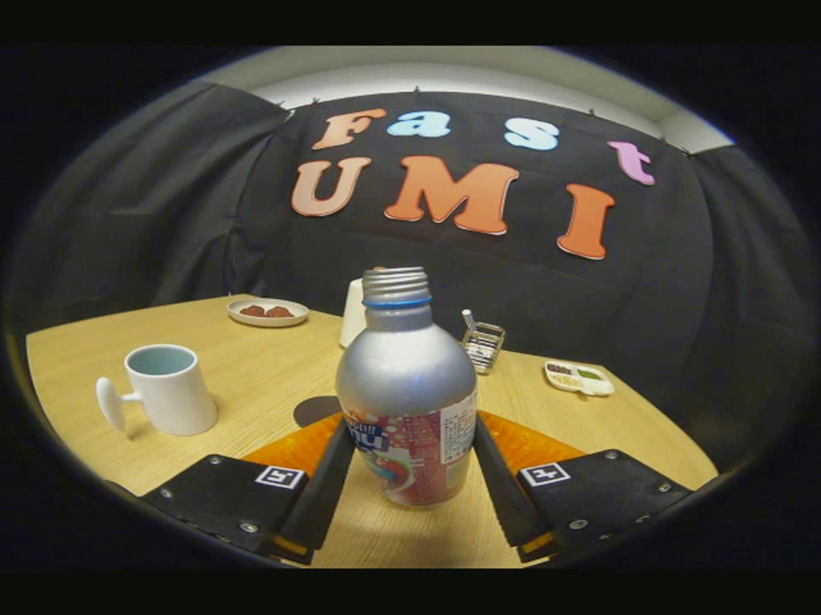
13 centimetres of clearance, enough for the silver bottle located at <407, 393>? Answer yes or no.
yes
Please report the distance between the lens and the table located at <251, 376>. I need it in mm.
354 millimetres
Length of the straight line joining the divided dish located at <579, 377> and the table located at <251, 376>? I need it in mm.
650 millimetres
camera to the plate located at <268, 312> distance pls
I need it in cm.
64.2 centimetres
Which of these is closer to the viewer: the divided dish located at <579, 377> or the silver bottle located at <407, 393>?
the silver bottle
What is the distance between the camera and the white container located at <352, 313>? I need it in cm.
53.5 centimetres
